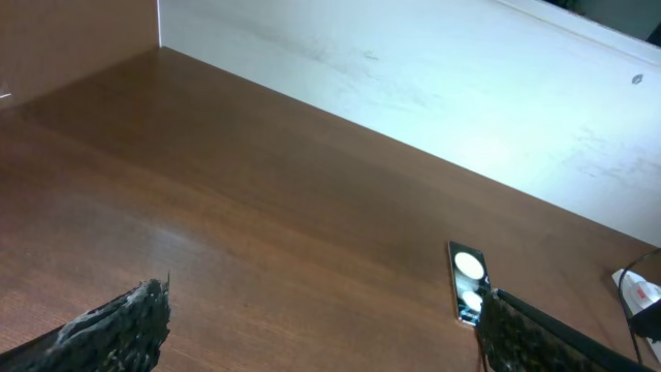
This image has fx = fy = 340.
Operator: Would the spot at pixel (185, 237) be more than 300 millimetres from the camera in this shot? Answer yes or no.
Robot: yes
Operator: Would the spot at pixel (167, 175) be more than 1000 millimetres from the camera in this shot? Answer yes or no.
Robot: no
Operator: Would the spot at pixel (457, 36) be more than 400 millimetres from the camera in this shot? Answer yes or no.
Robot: yes
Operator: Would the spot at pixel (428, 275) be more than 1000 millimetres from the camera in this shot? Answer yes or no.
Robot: no
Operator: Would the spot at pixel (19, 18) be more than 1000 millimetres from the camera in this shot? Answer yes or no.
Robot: no
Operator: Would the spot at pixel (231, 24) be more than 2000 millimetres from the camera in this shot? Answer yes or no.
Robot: no
